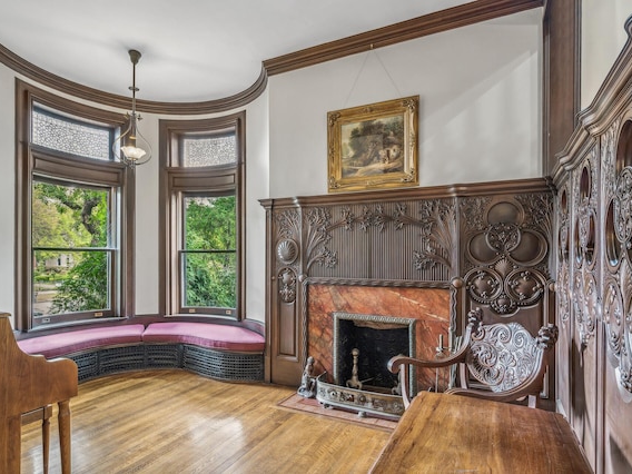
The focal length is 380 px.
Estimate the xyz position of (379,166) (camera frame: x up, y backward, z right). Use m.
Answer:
(0.65, -3.50, 0.59)

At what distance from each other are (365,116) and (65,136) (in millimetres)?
3488

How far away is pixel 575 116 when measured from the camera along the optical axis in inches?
81.9

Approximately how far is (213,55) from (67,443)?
3.46 m

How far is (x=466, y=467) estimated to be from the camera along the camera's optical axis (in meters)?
1.18

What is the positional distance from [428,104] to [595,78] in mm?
1764

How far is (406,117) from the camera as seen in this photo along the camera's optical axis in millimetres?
3395

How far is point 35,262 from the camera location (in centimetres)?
411

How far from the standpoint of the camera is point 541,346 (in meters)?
1.99

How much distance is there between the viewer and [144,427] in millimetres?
2936

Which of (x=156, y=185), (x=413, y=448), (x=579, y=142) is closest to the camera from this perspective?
(x=413, y=448)

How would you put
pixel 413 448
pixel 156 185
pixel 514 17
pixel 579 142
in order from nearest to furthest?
1. pixel 413 448
2. pixel 579 142
3. pixel 514 17
4. pixel 156 185

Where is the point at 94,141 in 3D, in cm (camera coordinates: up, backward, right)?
(117, -468, -274)

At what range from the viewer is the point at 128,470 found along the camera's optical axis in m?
2.37

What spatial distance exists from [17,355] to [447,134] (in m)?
3.26

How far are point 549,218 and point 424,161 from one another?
1.06m

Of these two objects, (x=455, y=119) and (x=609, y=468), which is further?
(x=455, y=119)

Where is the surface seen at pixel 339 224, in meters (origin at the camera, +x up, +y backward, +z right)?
(0.12, -3.59, 0.22)

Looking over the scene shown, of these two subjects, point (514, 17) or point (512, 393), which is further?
point (514, 17)

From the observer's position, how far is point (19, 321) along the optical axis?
12.7 feet

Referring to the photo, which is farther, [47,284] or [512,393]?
[47,284]

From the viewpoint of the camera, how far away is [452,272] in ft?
10.3

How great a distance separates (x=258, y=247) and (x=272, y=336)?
1066 millimetres
